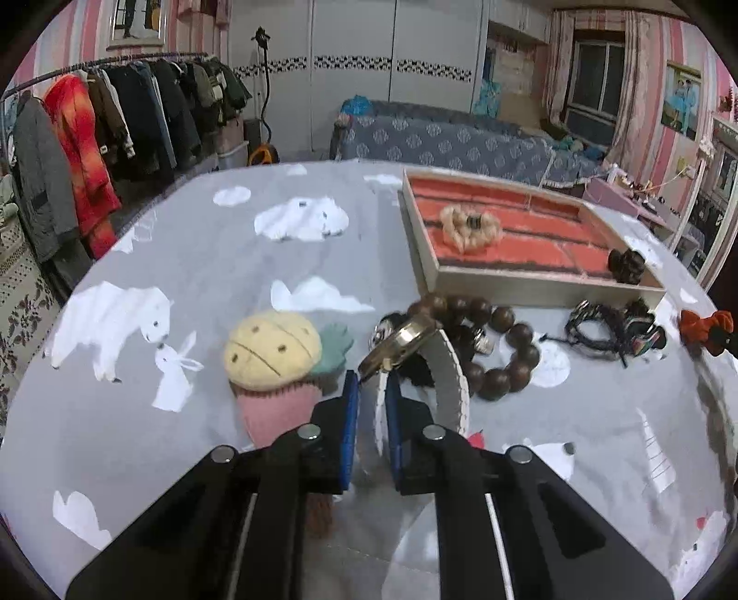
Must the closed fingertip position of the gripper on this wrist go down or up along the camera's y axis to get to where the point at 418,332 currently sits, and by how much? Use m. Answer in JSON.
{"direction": "up", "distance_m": 0.023}

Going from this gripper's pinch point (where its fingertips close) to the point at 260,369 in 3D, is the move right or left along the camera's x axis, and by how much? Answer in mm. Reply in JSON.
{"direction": "left", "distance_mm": 53}

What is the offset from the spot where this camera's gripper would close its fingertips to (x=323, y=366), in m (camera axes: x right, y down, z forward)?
(-0.024, -0.001, 0.016)

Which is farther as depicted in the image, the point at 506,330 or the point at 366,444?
the point at 506,330

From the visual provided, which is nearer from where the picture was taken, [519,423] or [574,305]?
[519,423]

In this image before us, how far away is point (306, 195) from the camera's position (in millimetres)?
358

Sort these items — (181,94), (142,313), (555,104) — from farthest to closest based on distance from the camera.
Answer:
(555,104), (181,94), (142,313)

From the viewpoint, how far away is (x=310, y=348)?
0.146m

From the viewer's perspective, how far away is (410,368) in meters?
0.170

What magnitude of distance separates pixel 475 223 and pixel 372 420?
0.234 m

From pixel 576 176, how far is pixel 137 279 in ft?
7.246

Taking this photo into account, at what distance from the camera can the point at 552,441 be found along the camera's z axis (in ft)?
0.440

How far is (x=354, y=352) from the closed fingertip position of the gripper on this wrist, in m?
0.054

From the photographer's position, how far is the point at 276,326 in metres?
0.146

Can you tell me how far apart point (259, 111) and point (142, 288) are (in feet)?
11.445

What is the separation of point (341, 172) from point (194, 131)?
61.48 inches

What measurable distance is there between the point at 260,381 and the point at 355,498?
7.5 centimetres

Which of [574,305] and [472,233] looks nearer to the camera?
[574,305]

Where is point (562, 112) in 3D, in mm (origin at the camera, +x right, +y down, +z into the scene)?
(2341, -2319, 2264)

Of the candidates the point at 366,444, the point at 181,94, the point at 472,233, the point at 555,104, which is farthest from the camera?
the point at 555,104

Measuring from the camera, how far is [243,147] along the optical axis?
247.8 cm

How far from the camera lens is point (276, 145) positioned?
2979mm

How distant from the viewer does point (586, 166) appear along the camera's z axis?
4.464 feet

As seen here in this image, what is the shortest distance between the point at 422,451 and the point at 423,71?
367.5 centimetres

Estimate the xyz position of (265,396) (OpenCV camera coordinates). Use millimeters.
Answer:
(-54, 49, 136)

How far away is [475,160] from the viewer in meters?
1.401

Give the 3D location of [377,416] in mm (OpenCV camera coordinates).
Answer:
(3, 46, 109)
